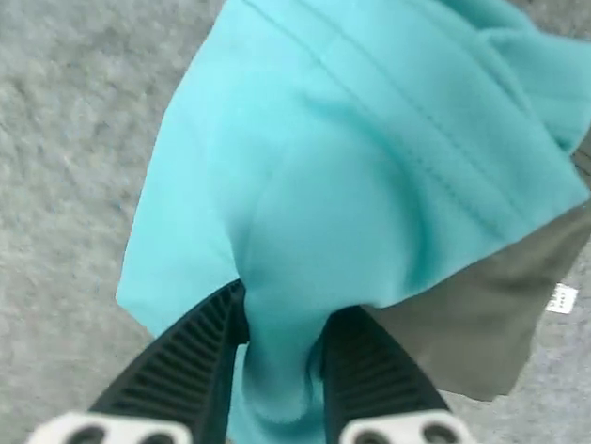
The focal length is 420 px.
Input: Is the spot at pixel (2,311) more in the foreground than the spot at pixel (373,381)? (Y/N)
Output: N
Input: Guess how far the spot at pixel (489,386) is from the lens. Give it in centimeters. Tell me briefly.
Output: About 22.7 centimetres from the camera.
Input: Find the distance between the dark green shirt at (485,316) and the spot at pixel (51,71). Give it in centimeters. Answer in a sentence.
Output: The distance is about 24.3 centimetres.
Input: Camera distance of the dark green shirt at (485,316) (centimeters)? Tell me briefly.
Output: Maybe 21.7 centimetres.
